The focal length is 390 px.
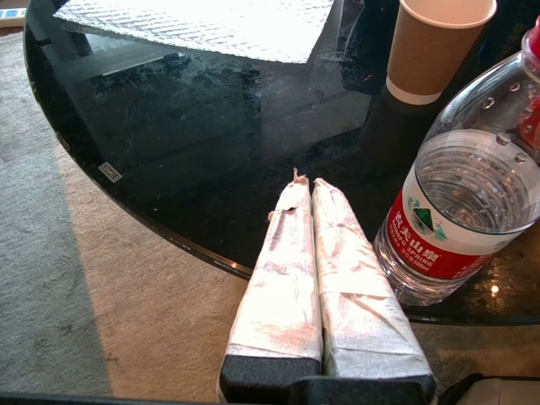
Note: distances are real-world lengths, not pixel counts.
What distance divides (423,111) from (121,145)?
0.974ft

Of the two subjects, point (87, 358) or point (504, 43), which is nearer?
point (504, 43)

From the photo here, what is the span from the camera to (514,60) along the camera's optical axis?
0.484 ft

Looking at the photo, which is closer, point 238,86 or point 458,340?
point 238,86

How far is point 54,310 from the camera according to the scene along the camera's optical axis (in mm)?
728

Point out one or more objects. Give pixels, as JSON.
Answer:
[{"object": "water bottle", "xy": [493, 176]}]

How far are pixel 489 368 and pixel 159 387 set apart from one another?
0.582 m

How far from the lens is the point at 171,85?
0.406 meters

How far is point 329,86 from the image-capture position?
1.327 ft

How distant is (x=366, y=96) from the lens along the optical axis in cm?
39.8

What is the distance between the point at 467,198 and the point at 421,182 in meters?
0.026

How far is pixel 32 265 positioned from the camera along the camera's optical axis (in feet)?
2.551

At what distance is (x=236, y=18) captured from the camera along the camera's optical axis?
0.464 m

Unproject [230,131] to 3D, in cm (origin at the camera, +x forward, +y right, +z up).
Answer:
(37.2, -3.8, 6.8)

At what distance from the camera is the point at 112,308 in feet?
2.391

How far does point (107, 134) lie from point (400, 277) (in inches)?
11.52

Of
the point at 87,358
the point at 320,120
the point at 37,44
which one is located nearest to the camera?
the point at 320,120

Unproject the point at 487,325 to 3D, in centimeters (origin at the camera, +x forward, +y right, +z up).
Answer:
(28.2, 16.2, -9.1)
